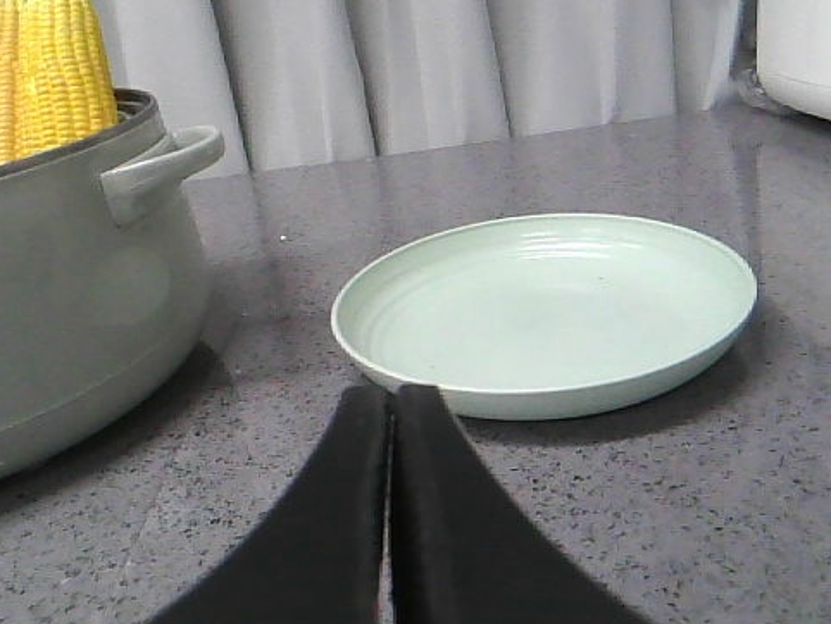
1. If a conveyor moved the corn sideways until it reached the gripper, would it carry the corn right or left in the camera image?
right
2. From the camera's perspective, should a hand pushing the corn sideways toward the gripper start on its left or right side?
left
